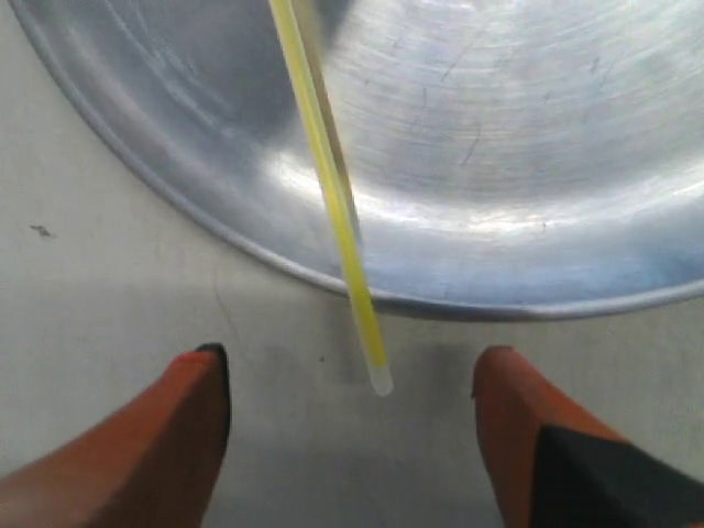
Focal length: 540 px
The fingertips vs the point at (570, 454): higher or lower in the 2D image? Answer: higher
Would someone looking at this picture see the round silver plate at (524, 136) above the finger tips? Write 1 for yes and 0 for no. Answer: 1
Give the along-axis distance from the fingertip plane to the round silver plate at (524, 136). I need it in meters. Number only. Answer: 0.030
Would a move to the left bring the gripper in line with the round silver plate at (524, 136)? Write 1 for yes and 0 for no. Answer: 0
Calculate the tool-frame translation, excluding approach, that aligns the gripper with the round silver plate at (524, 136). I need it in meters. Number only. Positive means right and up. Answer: [0.040, 0.049]
